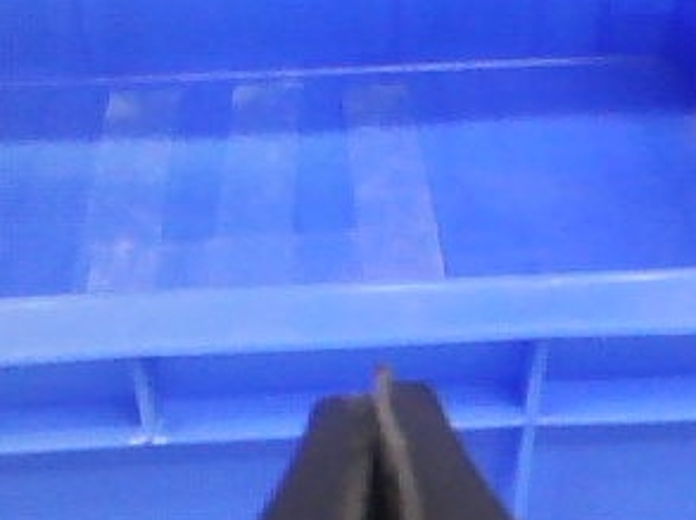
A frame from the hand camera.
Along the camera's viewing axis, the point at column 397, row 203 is 43.8 cm out.
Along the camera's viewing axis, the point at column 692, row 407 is 20.4 cm out.
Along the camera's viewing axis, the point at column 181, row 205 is 44.2 cm out.
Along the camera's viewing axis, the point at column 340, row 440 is 10.2 cm out.
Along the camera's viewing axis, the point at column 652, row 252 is 41.5 cm out.
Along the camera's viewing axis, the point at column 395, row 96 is 48.3 cm out.
